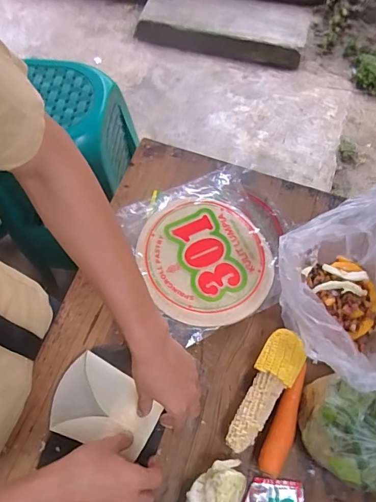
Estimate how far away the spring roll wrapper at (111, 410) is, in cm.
55.4
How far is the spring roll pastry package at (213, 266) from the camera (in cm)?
65.0
